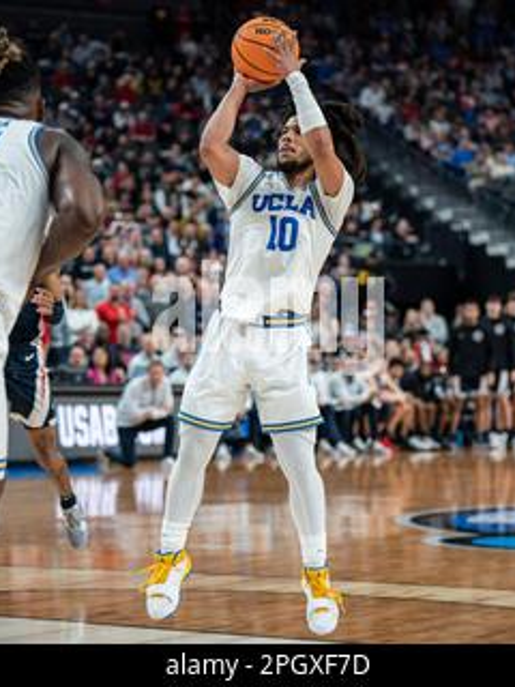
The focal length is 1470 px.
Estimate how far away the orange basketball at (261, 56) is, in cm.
589.1
